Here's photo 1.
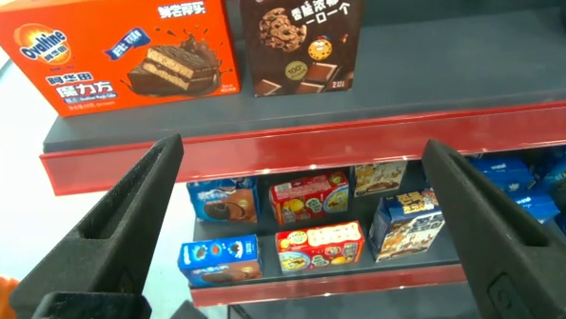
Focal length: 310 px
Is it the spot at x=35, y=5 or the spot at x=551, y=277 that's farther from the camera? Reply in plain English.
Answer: The spot at x=35, y=5 is further.
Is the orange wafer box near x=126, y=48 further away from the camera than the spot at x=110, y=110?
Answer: no
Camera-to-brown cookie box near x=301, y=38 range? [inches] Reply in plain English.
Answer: Somewhere near 6.4 inches.
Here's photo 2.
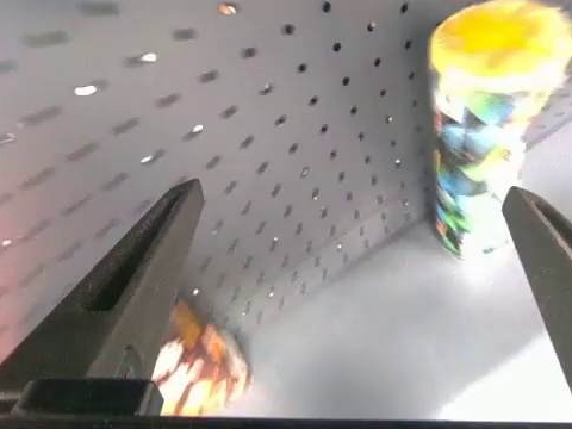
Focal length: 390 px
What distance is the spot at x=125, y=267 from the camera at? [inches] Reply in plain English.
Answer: It's 3.7 inches away.
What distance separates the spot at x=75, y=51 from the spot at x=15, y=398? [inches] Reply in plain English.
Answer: The distance is about 6.3 inches.
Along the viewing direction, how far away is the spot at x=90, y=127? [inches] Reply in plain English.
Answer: That's 8.1 inches.
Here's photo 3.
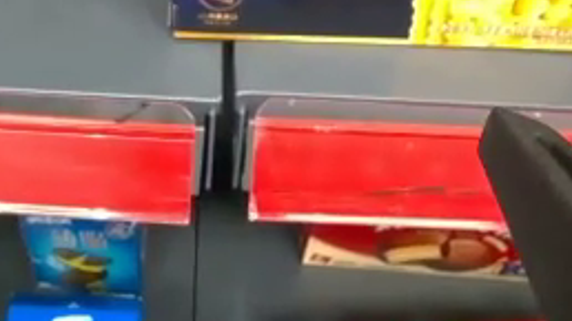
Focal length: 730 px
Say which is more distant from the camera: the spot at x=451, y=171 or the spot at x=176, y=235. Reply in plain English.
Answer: Farther: the spot at x=176, y=235
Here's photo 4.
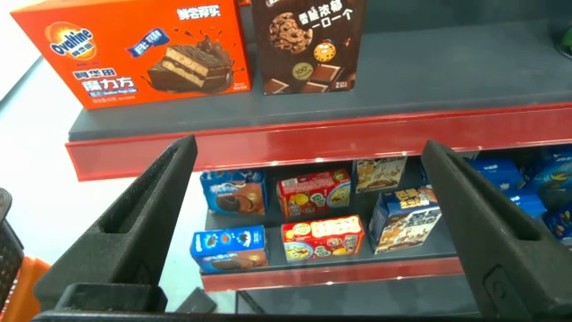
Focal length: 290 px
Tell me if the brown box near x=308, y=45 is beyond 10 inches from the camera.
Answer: no
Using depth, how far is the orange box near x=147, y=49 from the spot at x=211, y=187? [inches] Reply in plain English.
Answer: I get 11.3 inches.
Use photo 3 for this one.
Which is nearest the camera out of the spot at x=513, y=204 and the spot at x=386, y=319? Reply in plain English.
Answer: Going with the spot at x=513, y=204.
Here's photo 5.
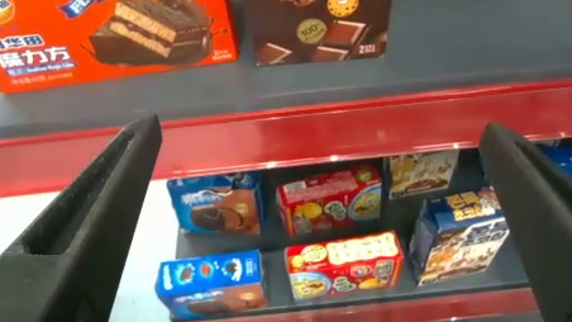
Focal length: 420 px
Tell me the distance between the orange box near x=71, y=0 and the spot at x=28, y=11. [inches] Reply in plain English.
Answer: Close to 0.8 inches.
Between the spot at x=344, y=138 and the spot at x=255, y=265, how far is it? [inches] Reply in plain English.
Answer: My estimate is 9.2 inches.
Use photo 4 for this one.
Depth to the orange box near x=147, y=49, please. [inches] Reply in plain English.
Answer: It's roughly 6.7 inches from the lens.
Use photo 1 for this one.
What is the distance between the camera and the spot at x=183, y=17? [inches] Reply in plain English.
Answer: Somewhere near 6.1 inches.
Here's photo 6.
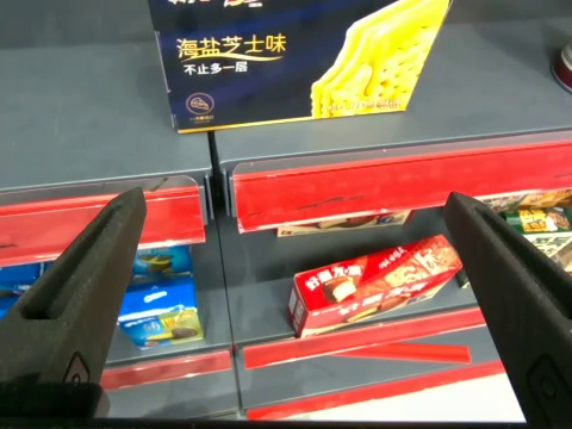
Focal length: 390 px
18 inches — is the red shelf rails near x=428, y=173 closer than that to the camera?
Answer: yes
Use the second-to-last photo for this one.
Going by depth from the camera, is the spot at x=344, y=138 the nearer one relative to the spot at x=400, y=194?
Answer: yes
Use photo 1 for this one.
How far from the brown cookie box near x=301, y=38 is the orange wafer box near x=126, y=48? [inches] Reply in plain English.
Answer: Close to 3.6 inches.
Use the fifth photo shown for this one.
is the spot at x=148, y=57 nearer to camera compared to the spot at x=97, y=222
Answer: no
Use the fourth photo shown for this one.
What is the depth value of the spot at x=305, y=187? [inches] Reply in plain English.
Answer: The depth is 16.7 inches.
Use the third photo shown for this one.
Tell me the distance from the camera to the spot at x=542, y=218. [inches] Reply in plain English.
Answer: I'd estimate 4.5 inches.
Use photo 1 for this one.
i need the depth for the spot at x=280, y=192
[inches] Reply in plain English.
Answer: It's about 16.4 inches away.
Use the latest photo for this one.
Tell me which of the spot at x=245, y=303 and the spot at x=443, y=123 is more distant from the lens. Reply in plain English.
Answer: The spot at x=245, y=303 is more distant.
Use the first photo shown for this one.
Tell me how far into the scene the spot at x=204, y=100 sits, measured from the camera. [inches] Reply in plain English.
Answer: About 7.6 inches from the camera.
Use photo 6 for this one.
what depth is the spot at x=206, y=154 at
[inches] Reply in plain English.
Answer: Around 9.1 inches.
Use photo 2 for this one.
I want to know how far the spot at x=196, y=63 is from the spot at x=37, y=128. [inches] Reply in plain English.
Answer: Approximately 3.2 inches.
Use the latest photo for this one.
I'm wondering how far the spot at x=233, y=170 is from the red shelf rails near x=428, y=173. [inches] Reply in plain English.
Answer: roughly 4.9 inches
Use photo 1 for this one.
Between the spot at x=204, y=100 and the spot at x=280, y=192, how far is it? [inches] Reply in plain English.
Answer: Around 9.5 inches.
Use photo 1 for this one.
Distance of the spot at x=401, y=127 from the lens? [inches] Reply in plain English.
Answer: The camera is 7.0 inches from the spot at x=401, y=127.
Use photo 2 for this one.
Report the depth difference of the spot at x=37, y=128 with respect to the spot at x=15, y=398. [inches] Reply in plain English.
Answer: The gap is 5.0 inches.
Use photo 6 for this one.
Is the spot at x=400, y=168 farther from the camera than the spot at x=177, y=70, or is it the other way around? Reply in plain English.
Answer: The spot at x=400, y=168 lies farther out.
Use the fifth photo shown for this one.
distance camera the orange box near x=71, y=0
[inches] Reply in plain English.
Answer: That's 6.5 inches.
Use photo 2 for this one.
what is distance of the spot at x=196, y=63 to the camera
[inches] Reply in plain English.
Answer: The spot at x=196, y=63 sits about 8.2 inches away.
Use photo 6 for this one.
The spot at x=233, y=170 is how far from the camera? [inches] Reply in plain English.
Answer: Close to 9.0 inches.
